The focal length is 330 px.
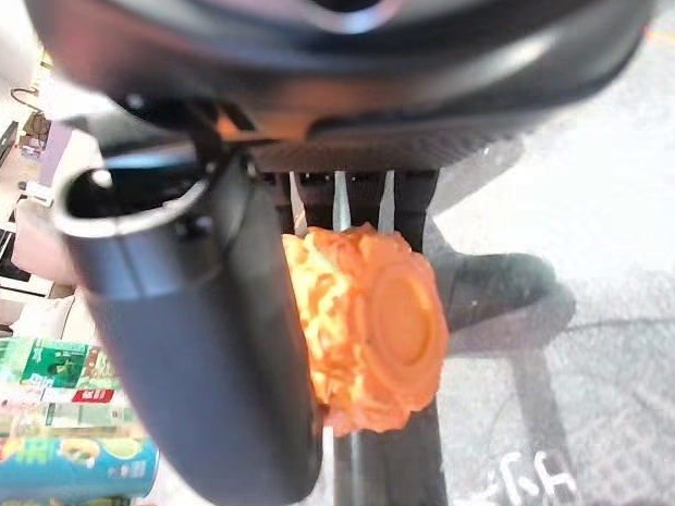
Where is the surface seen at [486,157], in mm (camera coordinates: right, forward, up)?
(92, 208, 59)

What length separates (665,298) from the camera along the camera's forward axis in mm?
127

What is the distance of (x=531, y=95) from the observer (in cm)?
5.2

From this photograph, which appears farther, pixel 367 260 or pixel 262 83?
pixel 367 260

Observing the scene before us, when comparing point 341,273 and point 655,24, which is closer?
point 341,273

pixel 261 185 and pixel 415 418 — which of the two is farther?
pixel 415 418

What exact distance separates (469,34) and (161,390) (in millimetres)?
74

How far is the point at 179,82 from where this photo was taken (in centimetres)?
4.7

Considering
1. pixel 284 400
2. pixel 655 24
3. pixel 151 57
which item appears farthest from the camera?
pixel 655 24

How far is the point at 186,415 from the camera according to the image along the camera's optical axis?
61 millimetres

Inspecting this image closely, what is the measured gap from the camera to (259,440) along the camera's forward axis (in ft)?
0.22

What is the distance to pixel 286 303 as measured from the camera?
70 mm

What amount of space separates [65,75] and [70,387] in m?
0.43

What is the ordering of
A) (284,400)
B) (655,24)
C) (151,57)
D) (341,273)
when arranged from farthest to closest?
(655,24) → (341,273) → (284,400) → (151,57)

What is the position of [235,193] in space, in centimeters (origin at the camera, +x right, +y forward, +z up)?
(-1.7, 5.5, 1.0)

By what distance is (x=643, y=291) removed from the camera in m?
0.13

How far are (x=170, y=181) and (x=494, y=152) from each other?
0.20 m

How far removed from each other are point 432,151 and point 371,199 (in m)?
0.05

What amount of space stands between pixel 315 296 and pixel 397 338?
0.095ft

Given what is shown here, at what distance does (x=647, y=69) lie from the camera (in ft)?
0.51

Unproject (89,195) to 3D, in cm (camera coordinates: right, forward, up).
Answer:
(-3.8, 5.0, 0.9)

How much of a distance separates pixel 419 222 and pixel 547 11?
8.6cm

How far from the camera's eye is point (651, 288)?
13.1cm
